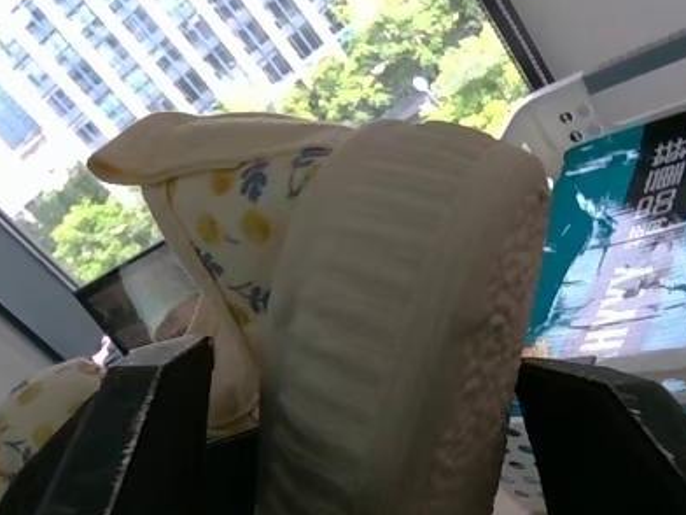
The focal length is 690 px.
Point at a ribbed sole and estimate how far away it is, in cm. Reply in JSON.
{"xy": [406, 274], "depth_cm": 8.3}
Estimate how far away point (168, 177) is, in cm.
11.9
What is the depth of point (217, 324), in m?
0.125
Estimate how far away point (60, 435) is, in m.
0.071
